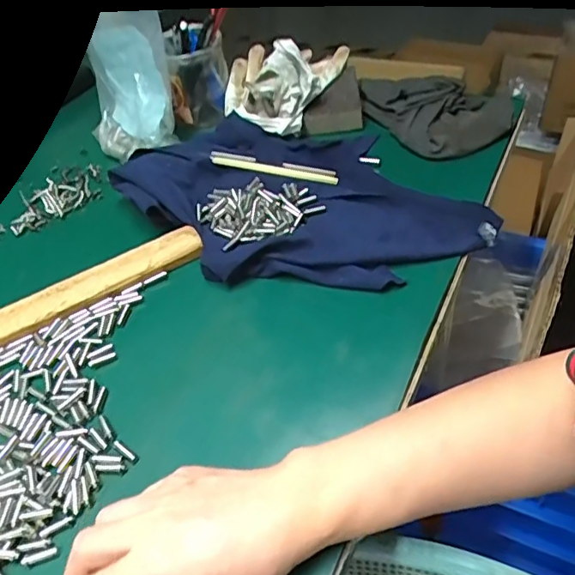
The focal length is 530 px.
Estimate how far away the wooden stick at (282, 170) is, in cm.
52.5
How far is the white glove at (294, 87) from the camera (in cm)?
61.5
